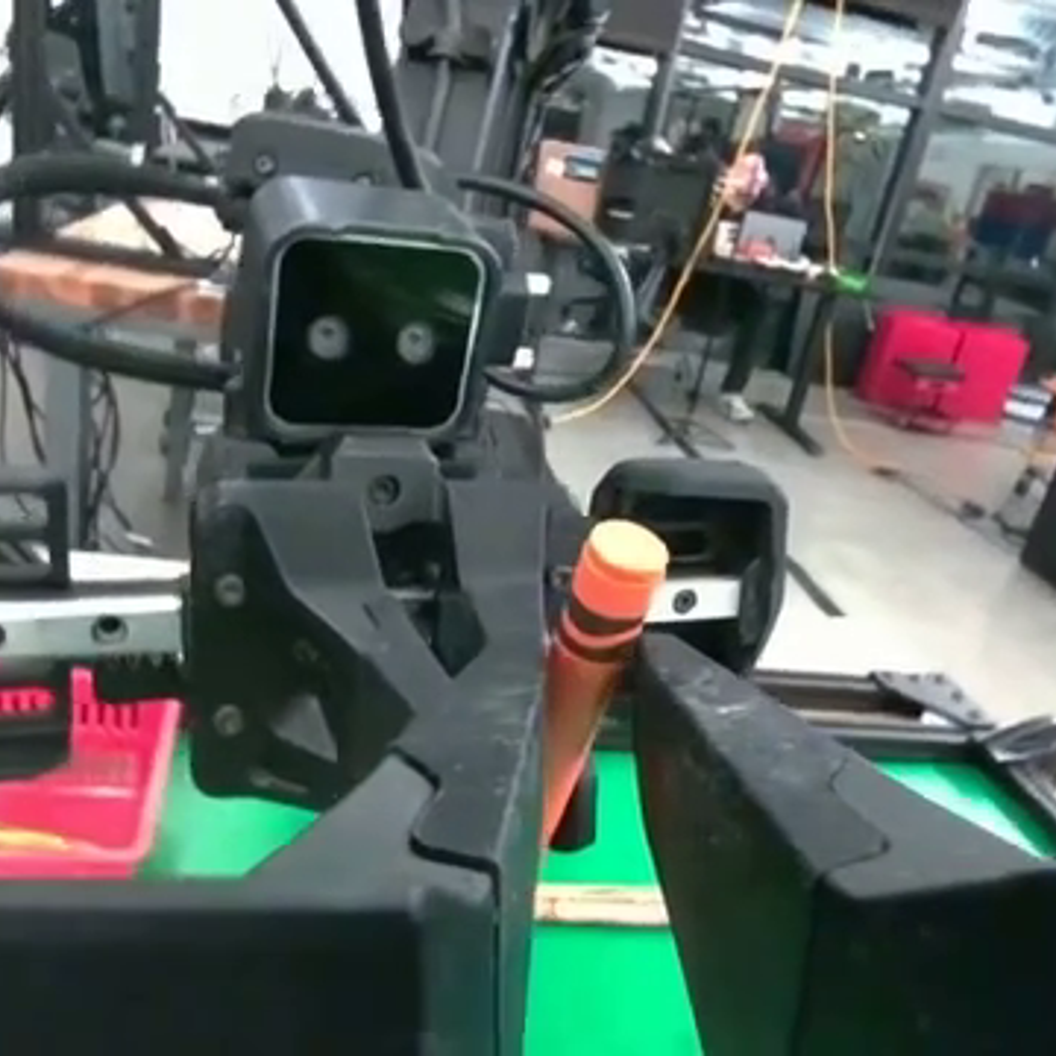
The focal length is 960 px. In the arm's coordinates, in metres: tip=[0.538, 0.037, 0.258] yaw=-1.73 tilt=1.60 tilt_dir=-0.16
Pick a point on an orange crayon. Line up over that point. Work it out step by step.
Orange crayon: pixel (620, 573)
Where the gripper would land: (608, 681)
Gap right in the picture ≈ -0.003 m
Gap up in the picture ≈ -0.007 m (as if seen from straight overhead; perspective puts the point's pixel above the landing spot)
Picture right, in the arm's axes = (cos(yaw), sin(yaw)) = (cos(-1.73), sin(-1.73)) = (-0.159, -0.987)
Picture up, in the arm's axes = (-sin(yaw), cos(yaw)) = (0.987, -0.159)
Move = gap right × picture right + gap up × picture up = -0.003 × (-0.159, -0.987) + (-0.007) × (0.987, -0.159) = (-0.006, 0.004) m
Target = tip + move = (0.538, 0.037) + (-0.006, 0.004) = (0.532, 0.041) m
Length of the move = √((-0.006)² + 0.004²) = 0.007 m
Lined up to begin with (within 0.02 m)? 0.007 < 0.02, so yes
